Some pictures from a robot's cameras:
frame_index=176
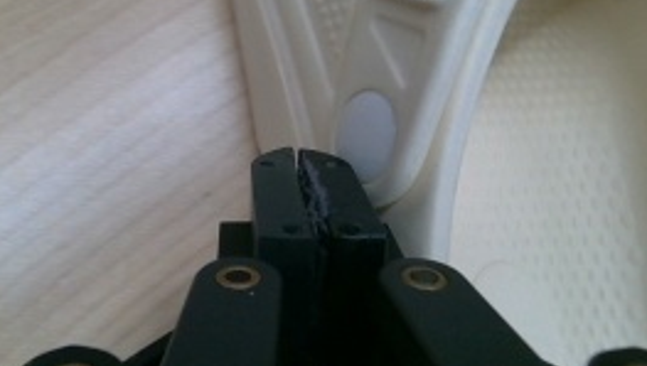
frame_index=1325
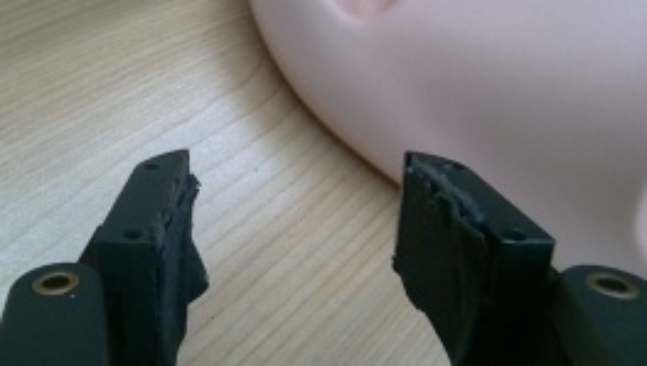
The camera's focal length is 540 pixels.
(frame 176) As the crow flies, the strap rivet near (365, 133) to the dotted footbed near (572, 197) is 10.0 centimeters.
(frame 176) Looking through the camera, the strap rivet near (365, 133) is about 10.3 centimeters away.
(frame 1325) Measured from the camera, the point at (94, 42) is 16.7 centimeters away.
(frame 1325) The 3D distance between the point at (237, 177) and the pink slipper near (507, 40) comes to 8.7 centimeters.
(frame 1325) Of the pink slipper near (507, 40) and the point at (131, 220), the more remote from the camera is the pink slipper near (507, 40).
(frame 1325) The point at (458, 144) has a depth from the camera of 16.1 centimeters.
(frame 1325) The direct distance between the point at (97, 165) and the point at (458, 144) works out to 10.6 centimeters.
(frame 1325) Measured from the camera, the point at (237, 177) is 17.0 centimeters away.
